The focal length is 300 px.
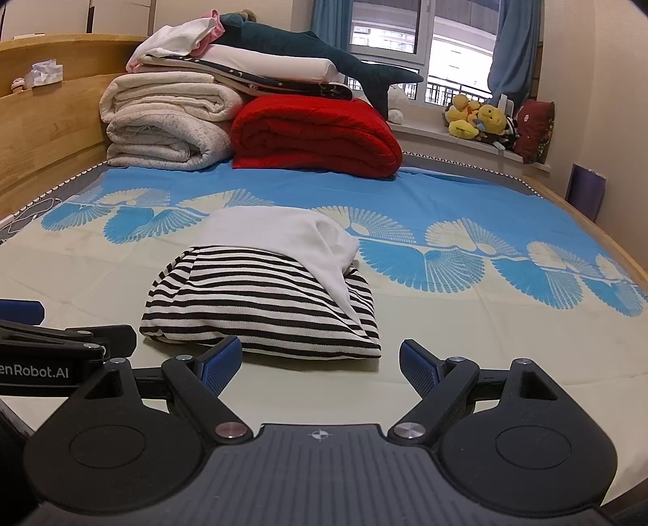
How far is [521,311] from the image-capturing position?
447 millimetres

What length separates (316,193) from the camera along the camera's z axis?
81.7 cm

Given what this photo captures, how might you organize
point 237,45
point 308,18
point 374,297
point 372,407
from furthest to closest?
point 308,18, point 237,45, point 374,297, point 372,407

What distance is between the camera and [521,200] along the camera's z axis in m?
1.033

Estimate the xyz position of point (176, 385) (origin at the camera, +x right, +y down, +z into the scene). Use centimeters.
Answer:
(-3.7, 2.9, 6.8)

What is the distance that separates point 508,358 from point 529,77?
7.350 feet

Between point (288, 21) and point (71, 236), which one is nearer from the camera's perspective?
point (71, 236)

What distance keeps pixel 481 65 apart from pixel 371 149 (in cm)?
182.2

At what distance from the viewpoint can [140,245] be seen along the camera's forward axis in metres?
0.523

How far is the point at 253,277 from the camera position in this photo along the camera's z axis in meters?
0.356

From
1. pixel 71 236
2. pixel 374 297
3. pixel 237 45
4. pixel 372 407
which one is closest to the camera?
pixel 372 407

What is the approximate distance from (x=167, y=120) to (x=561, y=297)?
1.257 metres

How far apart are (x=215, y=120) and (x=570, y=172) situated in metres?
1.692

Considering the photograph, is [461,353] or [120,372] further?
[461,353]

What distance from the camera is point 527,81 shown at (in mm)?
1473

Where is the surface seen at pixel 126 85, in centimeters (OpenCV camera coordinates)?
(-77.2, -73.3, 83.9)

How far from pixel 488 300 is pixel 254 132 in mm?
845

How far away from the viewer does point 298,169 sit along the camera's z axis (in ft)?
3.279

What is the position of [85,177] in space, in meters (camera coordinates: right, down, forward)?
(-0.922, -0.367, 0.874)

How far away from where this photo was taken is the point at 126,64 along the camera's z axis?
955 mm

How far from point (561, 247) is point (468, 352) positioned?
647 millimetres

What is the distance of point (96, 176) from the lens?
88.9 cm

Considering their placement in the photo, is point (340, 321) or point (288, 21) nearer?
point (340, 321)
